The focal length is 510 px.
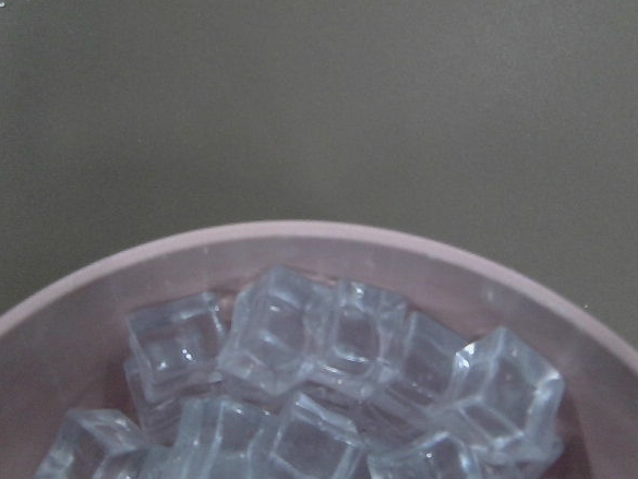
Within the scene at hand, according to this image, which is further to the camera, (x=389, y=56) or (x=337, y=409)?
(x=389, y=56)

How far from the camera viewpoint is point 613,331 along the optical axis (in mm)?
212

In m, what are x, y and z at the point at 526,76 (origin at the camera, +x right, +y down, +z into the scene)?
(0.091, -0.071, 0.222)

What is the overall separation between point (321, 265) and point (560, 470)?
120 millimetres

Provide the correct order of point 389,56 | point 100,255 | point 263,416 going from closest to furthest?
point 263,416, point 100,255, point 389,56

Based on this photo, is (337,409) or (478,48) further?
(478,48)

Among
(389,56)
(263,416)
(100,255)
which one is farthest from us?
(389,56)

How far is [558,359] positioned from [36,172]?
22.1 cm

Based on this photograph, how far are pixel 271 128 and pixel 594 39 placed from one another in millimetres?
151

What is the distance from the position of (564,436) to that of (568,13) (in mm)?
181

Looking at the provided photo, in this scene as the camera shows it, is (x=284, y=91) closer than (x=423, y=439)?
No

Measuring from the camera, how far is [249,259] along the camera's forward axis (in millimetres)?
201

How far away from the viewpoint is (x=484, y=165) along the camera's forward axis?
21.6cm

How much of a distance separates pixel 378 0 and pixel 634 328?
0.579 feet

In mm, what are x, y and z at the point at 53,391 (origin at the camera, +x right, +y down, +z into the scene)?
(-99, 57, 188)

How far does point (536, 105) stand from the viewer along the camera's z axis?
221mm

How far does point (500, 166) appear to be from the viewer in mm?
217

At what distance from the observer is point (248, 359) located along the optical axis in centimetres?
17.5

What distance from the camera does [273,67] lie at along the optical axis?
0.212 metres

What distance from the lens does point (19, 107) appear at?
19.9 cm

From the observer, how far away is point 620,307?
214mm

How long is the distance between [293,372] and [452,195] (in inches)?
3.90

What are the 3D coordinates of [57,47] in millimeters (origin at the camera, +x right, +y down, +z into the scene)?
(-106, -78, 203)
